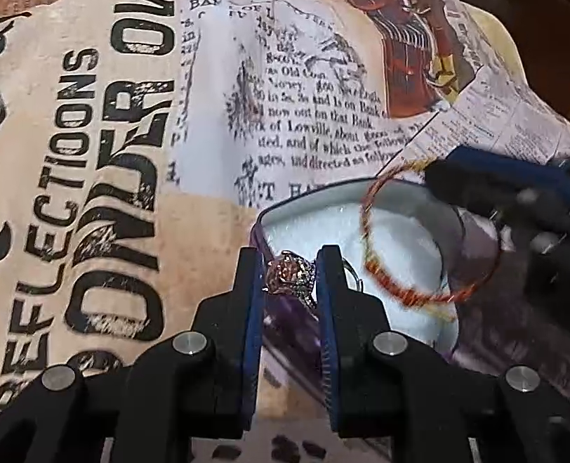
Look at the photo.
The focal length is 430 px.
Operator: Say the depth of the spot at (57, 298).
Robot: 15.2 centimeters
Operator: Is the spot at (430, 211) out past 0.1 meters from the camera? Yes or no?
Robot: yes
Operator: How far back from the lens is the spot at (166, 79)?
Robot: 23.4 centimeters
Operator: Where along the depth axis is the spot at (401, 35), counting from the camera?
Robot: 32.6 centimeters
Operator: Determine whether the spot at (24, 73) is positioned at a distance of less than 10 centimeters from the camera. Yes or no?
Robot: no
